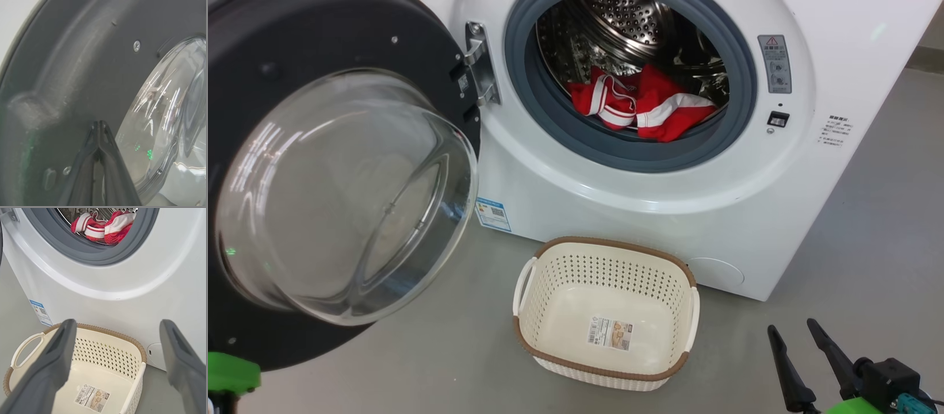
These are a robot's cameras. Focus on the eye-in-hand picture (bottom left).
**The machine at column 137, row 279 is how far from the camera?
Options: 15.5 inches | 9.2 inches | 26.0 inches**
15.5 inches

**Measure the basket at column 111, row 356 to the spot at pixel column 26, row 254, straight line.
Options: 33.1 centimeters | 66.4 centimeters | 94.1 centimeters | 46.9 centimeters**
33.1 centimeters

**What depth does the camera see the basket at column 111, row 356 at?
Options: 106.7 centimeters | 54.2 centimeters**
54.2 centimeters

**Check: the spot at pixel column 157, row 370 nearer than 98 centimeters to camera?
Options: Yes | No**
Yes

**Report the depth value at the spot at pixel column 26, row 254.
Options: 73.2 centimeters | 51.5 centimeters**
51.5 centimeters

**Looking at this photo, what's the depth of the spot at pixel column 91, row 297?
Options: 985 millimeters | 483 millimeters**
483 millimeters

